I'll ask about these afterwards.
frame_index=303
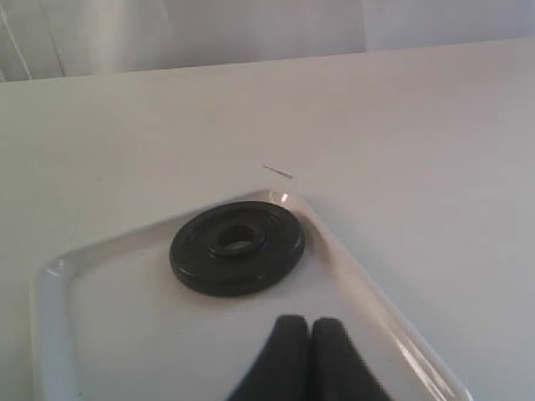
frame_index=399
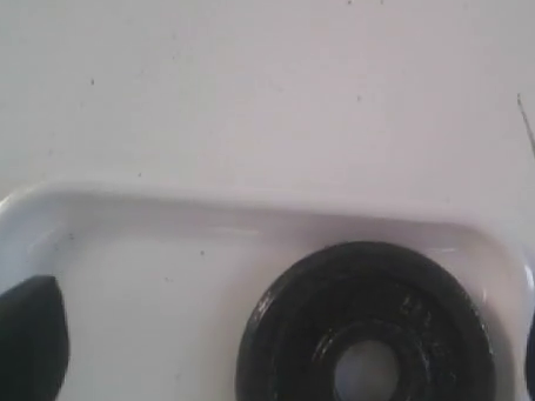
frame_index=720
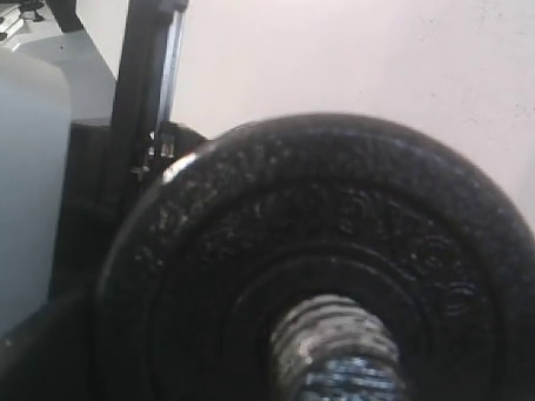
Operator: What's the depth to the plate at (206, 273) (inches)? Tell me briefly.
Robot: Roughly 3.8 in.
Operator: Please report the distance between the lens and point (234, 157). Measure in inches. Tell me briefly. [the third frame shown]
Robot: Approximately 3.7 in.
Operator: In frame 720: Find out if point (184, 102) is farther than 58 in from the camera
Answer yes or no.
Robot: No.
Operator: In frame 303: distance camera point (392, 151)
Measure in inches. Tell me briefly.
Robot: Around 19.8 in.
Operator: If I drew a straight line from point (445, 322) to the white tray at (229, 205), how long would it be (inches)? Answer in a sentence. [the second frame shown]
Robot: My estimate is 3.6 in.
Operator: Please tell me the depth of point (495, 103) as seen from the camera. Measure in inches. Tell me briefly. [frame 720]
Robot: Roughly 10.8 in.
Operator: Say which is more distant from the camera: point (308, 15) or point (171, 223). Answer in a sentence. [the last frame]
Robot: Point (308, 15), it's more distant.
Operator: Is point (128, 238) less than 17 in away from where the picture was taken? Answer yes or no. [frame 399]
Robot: Yes.
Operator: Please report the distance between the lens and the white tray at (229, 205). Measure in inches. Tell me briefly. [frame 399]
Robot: Around 8.8 in.
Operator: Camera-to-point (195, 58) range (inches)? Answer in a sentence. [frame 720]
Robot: It's 23.4 in away.
